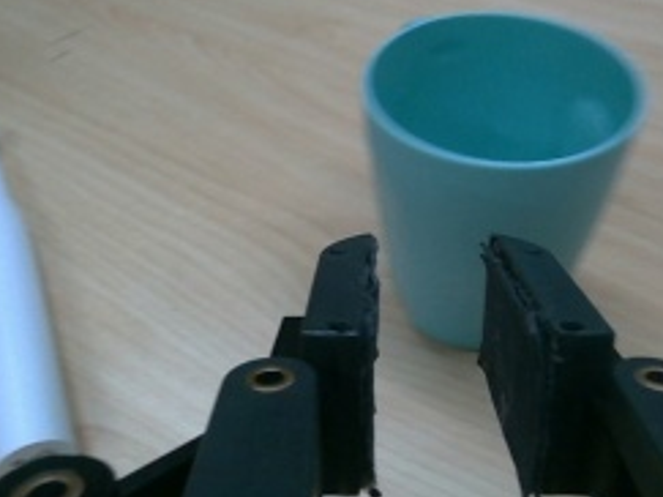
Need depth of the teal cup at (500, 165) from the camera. Approx. 6.1 inches.
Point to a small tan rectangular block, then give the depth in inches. Small tan rectangular block not visible.
